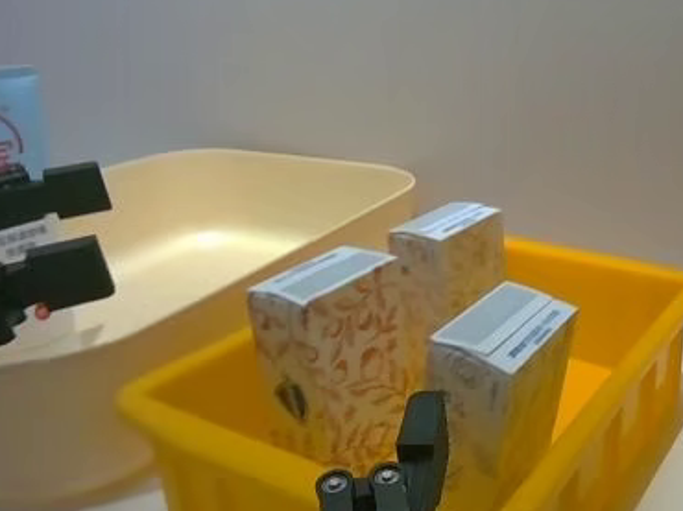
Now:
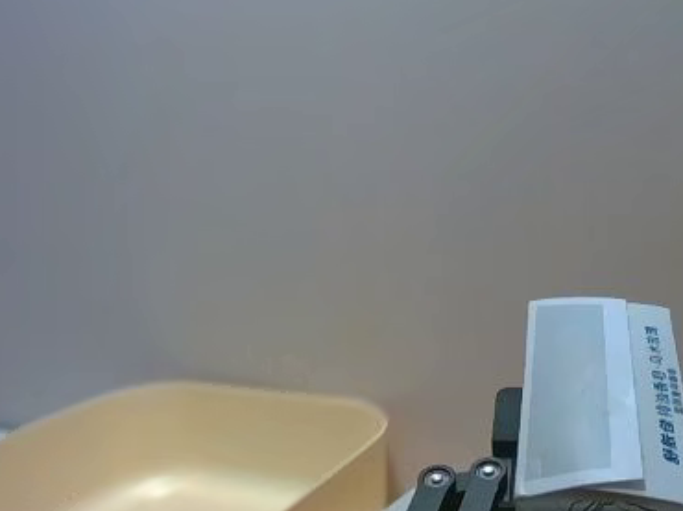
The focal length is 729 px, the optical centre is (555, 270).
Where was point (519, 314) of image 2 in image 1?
[533, 83]
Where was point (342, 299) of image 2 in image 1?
[373, 70]
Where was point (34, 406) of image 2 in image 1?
hidden
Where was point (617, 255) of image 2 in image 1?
[622, 28]
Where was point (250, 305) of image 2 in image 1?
[286, 76]
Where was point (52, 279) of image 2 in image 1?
[93, 53]
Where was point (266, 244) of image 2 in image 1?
[302, 17]
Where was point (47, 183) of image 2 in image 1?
out of view
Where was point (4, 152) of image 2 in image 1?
out of view
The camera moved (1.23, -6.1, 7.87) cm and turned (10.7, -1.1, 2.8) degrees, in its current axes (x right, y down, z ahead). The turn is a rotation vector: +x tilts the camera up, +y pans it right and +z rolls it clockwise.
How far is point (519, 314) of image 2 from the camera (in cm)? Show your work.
Same point in image 1: (533, 83)
Lens distortion: small
With the camera's turn undone = (533, 83) rotated by (-10.7, 1.1, -2.8) degrees = (542, 224)
Shift in y = 224 − 314 = -90 px
Pixels from centre = 224 − 270 = -46 px
Depth = (focal length × move down − pixels from centre × move ahead) / shift = (729 × (-6.1) − (-46) × 7.87) / (-90) = (-4446.9 − (-362.02)) / (-90) = -4084.88 / (-90) = 45.4 cm
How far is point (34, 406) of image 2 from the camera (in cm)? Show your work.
Same point in image 1: hidden, so can't triangulate
Estimated depth ≈ 68.0 cm
